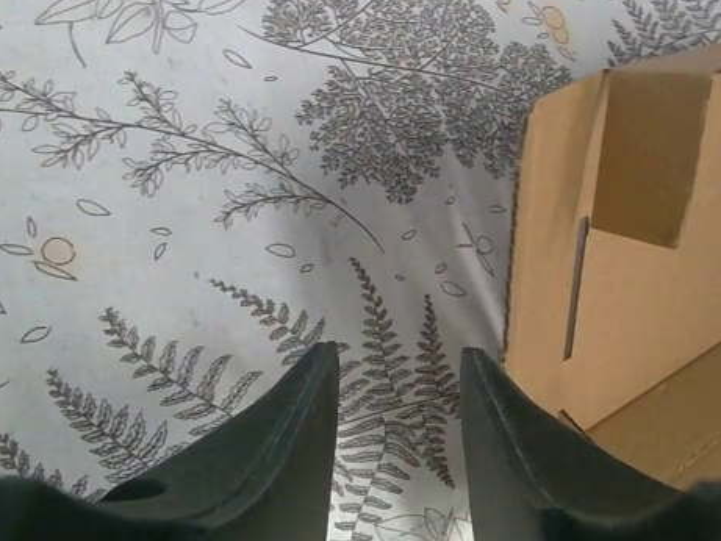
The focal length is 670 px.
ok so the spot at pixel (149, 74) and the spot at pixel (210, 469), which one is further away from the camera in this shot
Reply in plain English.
The farther one is the spot at pixel (149, 74).

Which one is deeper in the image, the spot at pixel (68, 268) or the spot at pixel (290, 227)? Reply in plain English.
The spot at pixel (290, 227) is more distant.

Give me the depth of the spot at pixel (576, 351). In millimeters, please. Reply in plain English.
I'd estimate 207 millimetres.

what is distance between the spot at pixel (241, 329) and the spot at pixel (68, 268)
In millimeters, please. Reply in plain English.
About 47 millimetres apart.

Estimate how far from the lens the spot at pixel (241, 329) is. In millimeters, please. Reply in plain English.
The camera is 191 millimetres from the spot at pixel (241, 329).

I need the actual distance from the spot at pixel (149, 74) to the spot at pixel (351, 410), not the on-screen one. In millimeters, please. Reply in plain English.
My estimate is 112 millimetres.

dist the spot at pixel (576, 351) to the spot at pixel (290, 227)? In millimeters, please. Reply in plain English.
97 millimetres or so.

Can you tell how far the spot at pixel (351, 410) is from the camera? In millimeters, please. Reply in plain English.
It's 200 millimetres away.

